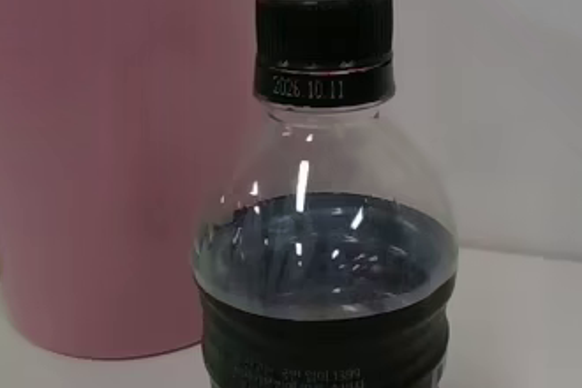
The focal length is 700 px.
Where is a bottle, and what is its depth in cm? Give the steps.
Pixel: (325, 328)
Opposite edges: (201, 300), (448, 300)
Size in the image = 448 - 201 = 247 px
Actual size: about 6.1 cm
Distance from the camera = focal length * actual size / size in the image = 700 * 6.1 / 247 = 17.3 cm
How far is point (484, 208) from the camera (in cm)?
41.2
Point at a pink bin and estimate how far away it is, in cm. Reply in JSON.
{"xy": [87, 64], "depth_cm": 26.5}
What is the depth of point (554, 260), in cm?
40.8
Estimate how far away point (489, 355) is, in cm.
33.3
